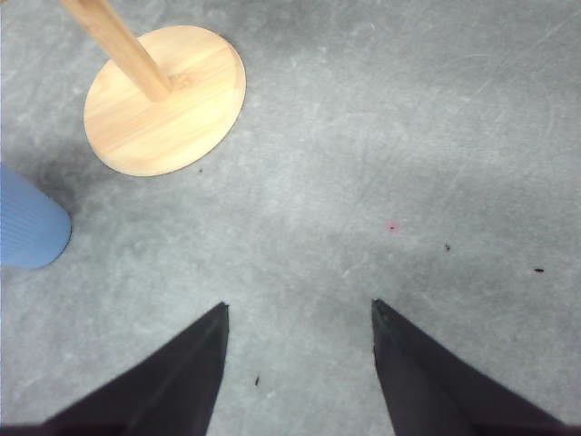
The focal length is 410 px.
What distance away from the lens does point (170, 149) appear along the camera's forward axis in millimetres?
333

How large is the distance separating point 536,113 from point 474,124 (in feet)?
0.134

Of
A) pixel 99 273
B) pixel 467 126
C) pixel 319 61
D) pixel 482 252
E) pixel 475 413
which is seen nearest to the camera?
pixel 475 413

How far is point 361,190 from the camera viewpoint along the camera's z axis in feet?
0.960

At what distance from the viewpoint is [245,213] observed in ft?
1.007

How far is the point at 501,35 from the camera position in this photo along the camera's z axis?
312 millimetres

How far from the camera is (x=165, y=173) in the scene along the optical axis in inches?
13.24

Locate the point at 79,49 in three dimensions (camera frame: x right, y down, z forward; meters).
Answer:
(-0.221, -0.169, 0.417)

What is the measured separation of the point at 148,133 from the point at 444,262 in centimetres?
25.1

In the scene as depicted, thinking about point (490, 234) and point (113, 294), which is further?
point (113, 294)

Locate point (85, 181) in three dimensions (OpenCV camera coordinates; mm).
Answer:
(-182, -30, 353)

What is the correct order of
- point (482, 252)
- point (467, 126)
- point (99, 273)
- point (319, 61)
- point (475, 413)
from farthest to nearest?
point (319, 61), point (99, 273), point (467, 126), point (482, 252), point (475, 413)

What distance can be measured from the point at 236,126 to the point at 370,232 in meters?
0.144

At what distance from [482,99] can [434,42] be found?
0.064m

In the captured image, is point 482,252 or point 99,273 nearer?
point 482,252

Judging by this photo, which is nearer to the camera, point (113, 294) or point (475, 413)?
point (475, 413)

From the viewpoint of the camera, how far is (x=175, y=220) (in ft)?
1.046

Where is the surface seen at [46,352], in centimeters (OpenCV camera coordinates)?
(-18.5, 10.0, 30.4)

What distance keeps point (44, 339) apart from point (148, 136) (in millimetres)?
174

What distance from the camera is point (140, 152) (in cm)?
33.8

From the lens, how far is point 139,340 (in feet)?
0.953

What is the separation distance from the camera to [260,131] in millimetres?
331
